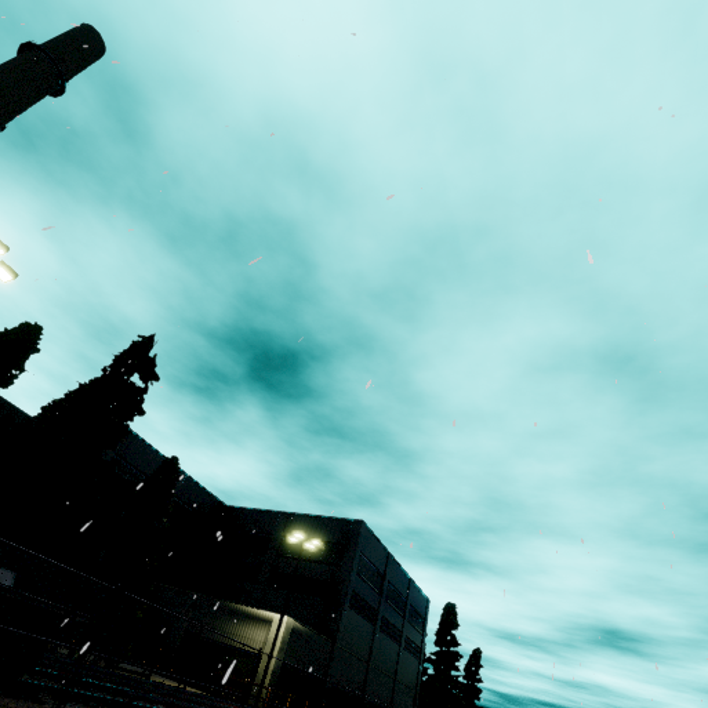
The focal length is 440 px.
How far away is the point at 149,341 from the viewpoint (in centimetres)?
2315

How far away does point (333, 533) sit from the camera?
3962cm

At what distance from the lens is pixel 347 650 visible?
1357 inches

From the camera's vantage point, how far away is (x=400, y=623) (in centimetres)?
4633

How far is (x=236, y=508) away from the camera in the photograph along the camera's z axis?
4544 centimetres

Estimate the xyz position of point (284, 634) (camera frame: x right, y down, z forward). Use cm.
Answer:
(-457, 1855, 2731)

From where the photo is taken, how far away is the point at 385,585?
141ft

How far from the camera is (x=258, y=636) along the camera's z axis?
27622 mm

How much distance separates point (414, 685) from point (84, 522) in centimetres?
5456

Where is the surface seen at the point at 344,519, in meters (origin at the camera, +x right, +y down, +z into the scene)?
(-1.05, 15.96, 40.23)

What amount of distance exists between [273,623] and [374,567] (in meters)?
15.7

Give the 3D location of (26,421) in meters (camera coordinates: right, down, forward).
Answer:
(-6.18, 1.37, 7.84)

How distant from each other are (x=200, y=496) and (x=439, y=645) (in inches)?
1923

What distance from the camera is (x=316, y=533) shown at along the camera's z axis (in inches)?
1583

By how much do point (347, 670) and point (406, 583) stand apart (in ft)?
50.7

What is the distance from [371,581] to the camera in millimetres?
40755
